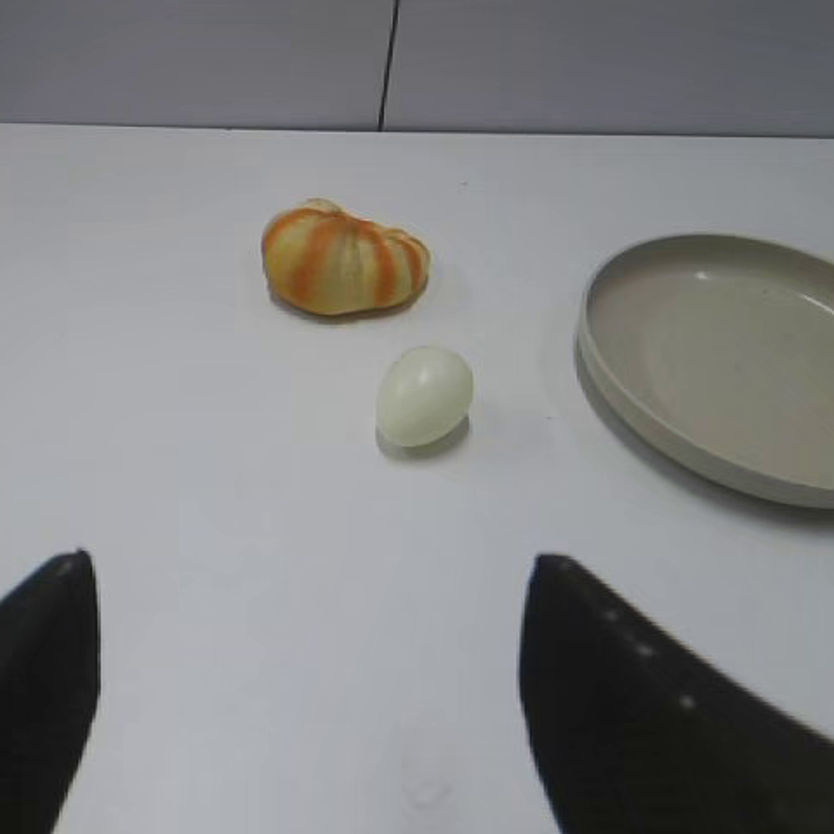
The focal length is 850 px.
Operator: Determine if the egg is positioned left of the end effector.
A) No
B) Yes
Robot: A
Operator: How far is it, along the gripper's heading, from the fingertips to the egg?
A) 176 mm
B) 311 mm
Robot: B
